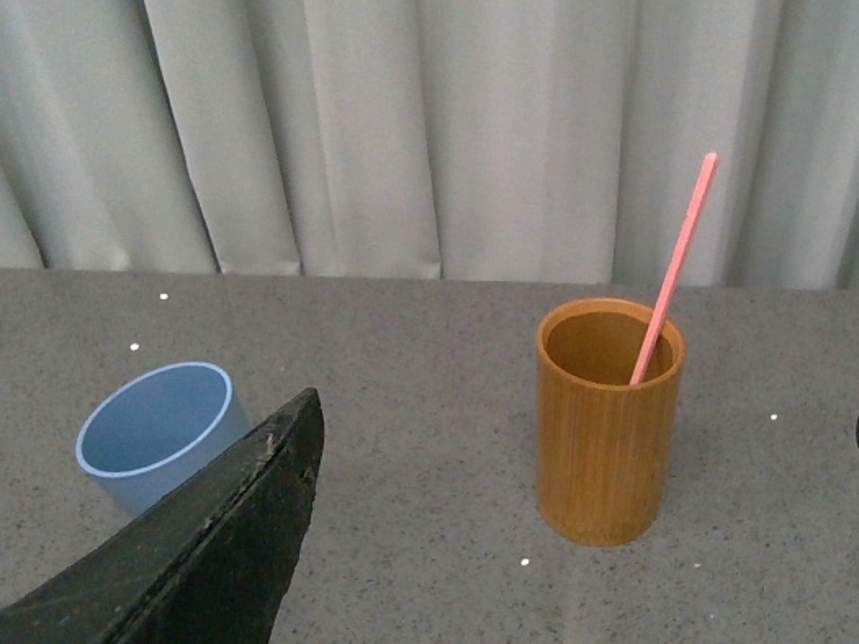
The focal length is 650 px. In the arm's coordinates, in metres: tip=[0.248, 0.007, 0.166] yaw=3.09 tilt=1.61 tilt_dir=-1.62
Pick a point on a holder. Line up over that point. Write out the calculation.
Holder: pixel (609, 424)
Where the gripper would land: below the picture
Gap right in the picture ≈ 0.031 m
Gap up in the picture ≈ 0.185 m
Picture right, in the arm's axes = (cos(yaw), sin(yaw)) = (cos(3.09), sin(3.09)) = (-0.999, 0.052)
Picture up, in the arm's axes = (-sin(yaw), cos(yaw)) = (-0.052, -0.999)
Move = gap right × picture right + gap up × picture up = 0.031 × (-0.999, 0.052) + 0.185 × (-0.052, -0.999) = (-0.041, -0.183) m
Goal = tip + move = (0.248, 0.007) + (-0.041, -0.183) = (0.207, -0.176) m
Distance to move = √((-0.041)² + (-0.183)²) = 0.188 m
Lined up to begin with (within 0.02 m)? 0.188 ≥ 0.02, so no
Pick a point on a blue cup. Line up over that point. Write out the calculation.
Blue cup: pixel (156, 429)
Where the gripper would land: below the picture
Gap right in the picture ≈ -0.230 m
Gap up in the picture ≈ 0.208 m
Picture right, in the arm's axes = (cos(yaw), sin(yaw)) = (cos(3.09), sin(3.09)) = (-0.999, 0.052)
Picture up, in the arm's axes = (-sin(yaw), cos(yaw)) = (-0.052, -0.999)
Move = gap right × picture right + gap up × picture up = -0.230 × (-0.999, 0.052) + 0.208 × (-0.052, -0.999) = (0.219, -0.220) m
Goal = tip + move = (0.248, 0.007) + (0.219, -0.220) = (0.467, -0.213) m
Distance to move = √(0.219² + (-0.220)²) = 0.310 m
Lined up to begin with (within 0.02 m)? 0.310 ≥ 0.02, so no
